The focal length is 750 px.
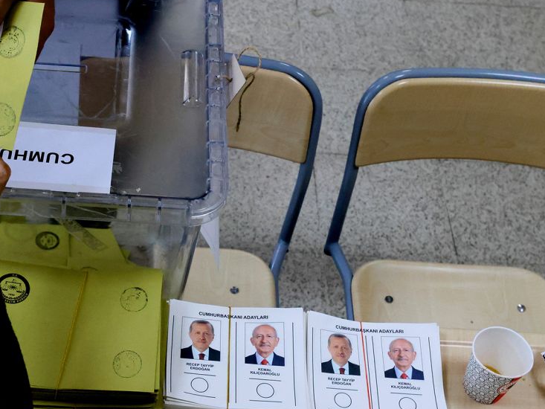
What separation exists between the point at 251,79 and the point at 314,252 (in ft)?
2.91

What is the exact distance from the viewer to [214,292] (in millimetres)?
1396

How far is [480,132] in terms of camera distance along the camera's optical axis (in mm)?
1472

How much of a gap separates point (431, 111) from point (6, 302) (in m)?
0.84

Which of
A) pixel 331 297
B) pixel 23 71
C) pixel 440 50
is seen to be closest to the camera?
pixel 23 71

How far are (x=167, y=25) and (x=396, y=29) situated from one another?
161cm

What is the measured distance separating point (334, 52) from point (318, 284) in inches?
35.0

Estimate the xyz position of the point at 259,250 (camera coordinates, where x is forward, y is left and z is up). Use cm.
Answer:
(208, 4, -13)

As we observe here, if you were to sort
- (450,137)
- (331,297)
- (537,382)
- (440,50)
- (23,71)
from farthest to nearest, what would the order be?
(440,50) > (331,297) > (450,137) > (537,382) > (23,71)

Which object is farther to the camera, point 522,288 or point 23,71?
point 522,288

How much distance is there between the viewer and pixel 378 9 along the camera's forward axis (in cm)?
273

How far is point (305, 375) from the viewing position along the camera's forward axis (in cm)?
107

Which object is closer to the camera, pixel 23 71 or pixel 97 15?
pixel 23 71

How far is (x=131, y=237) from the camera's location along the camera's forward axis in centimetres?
108

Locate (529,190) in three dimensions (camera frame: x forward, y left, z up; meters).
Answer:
(2.36, -0.78, 0.04)

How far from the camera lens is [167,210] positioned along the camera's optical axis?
998 mm

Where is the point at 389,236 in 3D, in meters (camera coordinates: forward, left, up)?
(2.19, -0.34, -0.09)

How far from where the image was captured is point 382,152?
4.82 feet

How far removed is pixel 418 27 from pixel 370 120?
1.42 m

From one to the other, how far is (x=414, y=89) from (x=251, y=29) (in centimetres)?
128

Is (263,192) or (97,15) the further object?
(263,192)

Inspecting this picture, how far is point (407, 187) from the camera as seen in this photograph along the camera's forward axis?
231cm

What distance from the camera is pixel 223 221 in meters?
2.14
